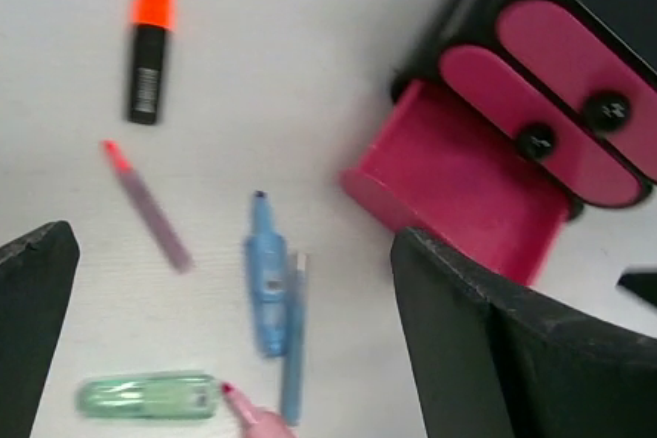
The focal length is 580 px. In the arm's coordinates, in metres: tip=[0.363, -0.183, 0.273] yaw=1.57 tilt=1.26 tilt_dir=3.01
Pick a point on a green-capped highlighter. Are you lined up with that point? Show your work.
Green-capped highlighter: pixel (166, 395)
Spot straight below the gripper: (95, 325)
Error right in the picture ≈ 0.048 m
Error up in the picture ≈ -0.042 m
Picture right, in the arm's axes = (cos(yaw), sin(yaw)) = (cos(1.57), sin(1.57)) = (0.001, 1.000)
Picture up, in the arm's axes = (-sin(yaw), cos(yaw)) = (-1.000, 0.001)
Move = error right * picture right + error up * picture up = 0.048 * (0.001, 1.000) + (-0.042) * (-1.000, 0.001) = (0.042, 0.048) m
New position = tip + move = (0.363, -0.183) + (0.042, 0.048) = (0.405, -0.135) m
Length of the move = sqrt(0.042^2 + 0.048^2) = 0.064 m
Lined up (within 0.02 m)? 0.064 >= 0.02, so no
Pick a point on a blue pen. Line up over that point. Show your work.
Blue pen: pixel (265, 247)
Spot straight below the gripper: (95, 325)
Error right in the picture ≈ 0.111 m
Error up in the picture ≈ 0.057 m
Picture right, in the arm's axes = (cos(yaw), sin(yaw)) = (cos(1.57), sin(1.57)) = (0.001, 1.000)
Picture up, in the arm's axes = (-sin(yaw), cos(yaw)) = (-1.000, 0.001)
Move = error right * picture right + error up * picture up = 0.111 * (0.001, 1.000) + 0.057 * (-1.000, 0.001) = (-0.057, 0.111) m
New position = tip + move = (0.363, -0.183) + (-0.057, 0.111) = (0.306, -0.072) m
Length of the move = sqrt((-0.057)^2 + 0.111^2) = 0.125 m
Lined up to begin with (within 0.02 m)? 0.125 >= 0.02, so no
